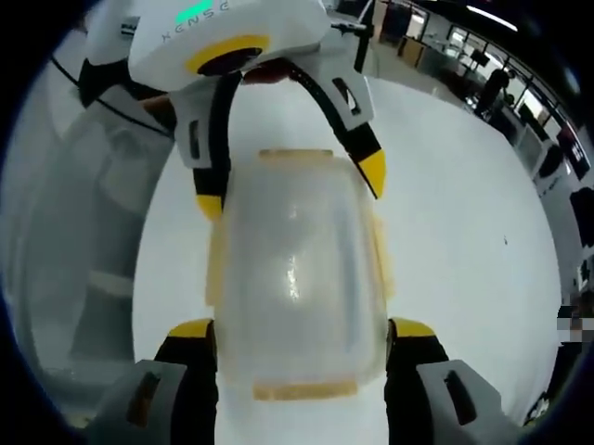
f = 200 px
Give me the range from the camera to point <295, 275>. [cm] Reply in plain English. Point <295, 275> appears at a camera distance of 13.7 centimetres.
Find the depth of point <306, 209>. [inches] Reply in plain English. The distance between the lens and point <306, 209> is 6.1 inches.
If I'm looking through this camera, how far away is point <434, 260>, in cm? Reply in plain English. Point <434, 260> has a depth from the camera of 19.8 centimetres.
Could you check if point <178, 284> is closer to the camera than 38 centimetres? yes
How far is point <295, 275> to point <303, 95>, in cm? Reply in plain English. A string stretched from point <295, 275> to point <303, 95> would measure 35.0 centimetres.
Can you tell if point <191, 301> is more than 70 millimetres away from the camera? yes
